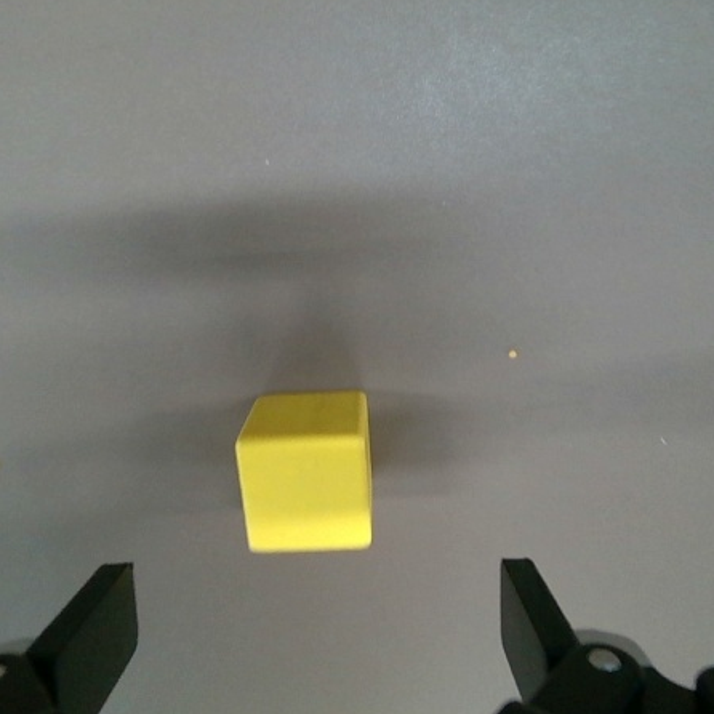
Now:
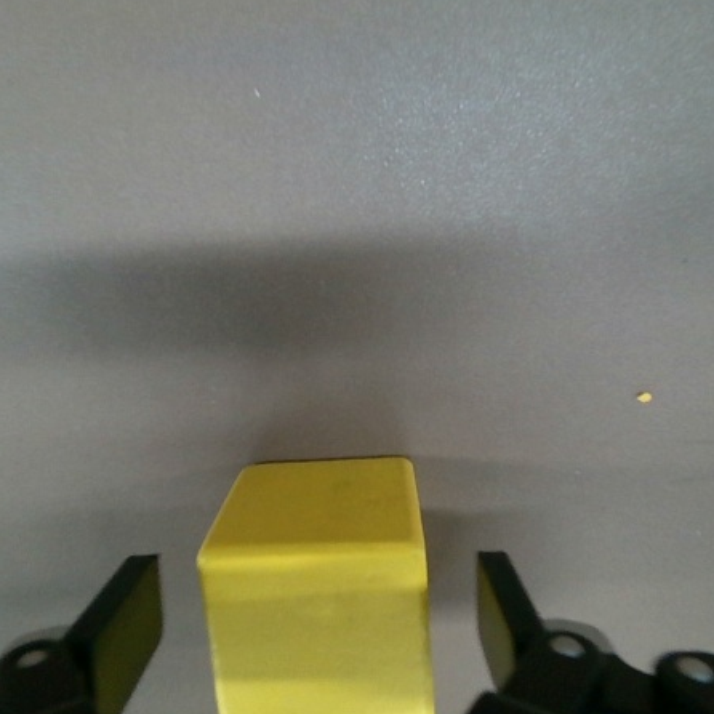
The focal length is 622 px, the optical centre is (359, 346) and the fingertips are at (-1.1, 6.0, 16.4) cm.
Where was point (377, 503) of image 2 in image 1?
[340, 416]
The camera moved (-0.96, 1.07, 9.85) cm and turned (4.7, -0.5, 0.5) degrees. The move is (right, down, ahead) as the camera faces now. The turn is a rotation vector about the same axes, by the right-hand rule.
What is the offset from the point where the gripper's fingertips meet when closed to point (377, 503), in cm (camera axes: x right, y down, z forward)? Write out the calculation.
Same point in image 1: (340, 416)
Lens distortion: small
Without the rotation = (340, 416) rotated by (-4.7, 0.5, -0.5) degrees = (346, 468)
Parallax in y = 468 - 503 = -35 px
Pixels from centre = 468 - 346 = 122 px
Depth = (focal length * move down - pixels from centre * move ahead) / parallax = (622 * 1.07 - 122 * 9.85) / (-35) = (665.54 - 1201.7) / (-35) = -536.16 / (-35) = 15.3 cm
Right of the camera = (x - centre x) * depth / focal length = (377 - 359) * 15.3 / 622 = 0.4 cm
Down from the camera = (y - centre y) * depth / focal length = (503 - 346) * 15.3 / 622 = 3.9 cm
From the fingertips = (right, down, depth) - fingertips = (0.4, 3.9, 15.3) - (-1.1, 6.0, 16.4) = (1.5, -2.1, -1.1) cm
Would the fingertips close on that exact spot? no
